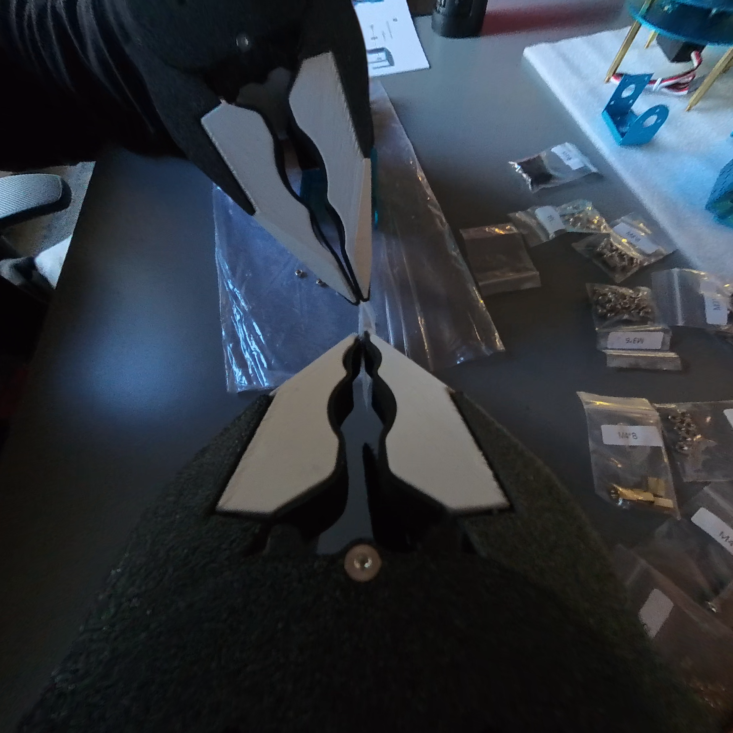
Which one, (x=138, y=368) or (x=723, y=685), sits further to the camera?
(x=138, y=368)

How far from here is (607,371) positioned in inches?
7.06

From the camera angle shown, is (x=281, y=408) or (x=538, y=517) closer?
(x=538, y=517)

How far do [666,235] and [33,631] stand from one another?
0.435m

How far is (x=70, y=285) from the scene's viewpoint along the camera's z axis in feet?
0.760

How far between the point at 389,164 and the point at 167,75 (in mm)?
178

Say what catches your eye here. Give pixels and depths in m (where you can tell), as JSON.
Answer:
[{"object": "blue metal bracket", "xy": [626, 112], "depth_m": 0.259}, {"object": "flat clear bag", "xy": [254, 277]}, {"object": "paper leaflet", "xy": [396, 43], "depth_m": 0.335}]

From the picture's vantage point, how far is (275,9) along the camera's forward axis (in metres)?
0.119

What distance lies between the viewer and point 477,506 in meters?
0.064

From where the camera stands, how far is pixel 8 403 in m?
0.315

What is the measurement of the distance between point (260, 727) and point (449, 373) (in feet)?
0.544

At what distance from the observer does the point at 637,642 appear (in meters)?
0.046

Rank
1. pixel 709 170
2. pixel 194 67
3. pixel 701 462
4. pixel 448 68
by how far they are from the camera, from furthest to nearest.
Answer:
pixel 448 68, pixel 709 170, pixel 701 462, pixel 194 67

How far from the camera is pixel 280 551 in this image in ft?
0.184

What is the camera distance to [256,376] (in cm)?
19.2

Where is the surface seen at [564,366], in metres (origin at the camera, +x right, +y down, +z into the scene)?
(0.118, 0.000, 0.182)

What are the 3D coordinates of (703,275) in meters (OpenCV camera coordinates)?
(0.208, -0.057, 0.190)

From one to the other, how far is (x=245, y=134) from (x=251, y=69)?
2.8 centimetres
